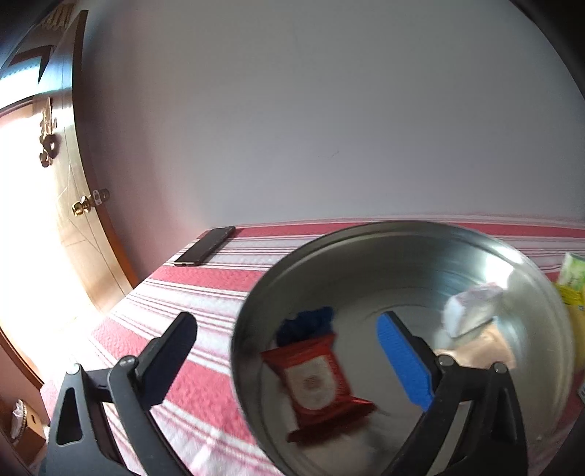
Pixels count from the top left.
Question: Estimate the distance between the camera and the surface at <214, 359>. Use cm.
Answer: It's 18.8 centimeters away.

Question: depth check: the surface at <126, 244> beyond the surface at <238, 421>?
Answer: Yes.

Question: How far away does the surface at <201, 253> sit from the point where this was shot in cm?
Answer: Roughly 40.7 centimeters.

Question: does the surface at <108, 226> sit closer to the lens than the surface at <366, 393> does
Answer: No.

Question: Any idea how far the surface at <201, 253> is from the surface at <238, 421> in cm?
Answer: Around 32.8 centimeters.

Question: Estimate the true distance between the surface at <214, 359> and the surface at <126, 244>. Use cm.
Answer: About 75.0 centimeters.

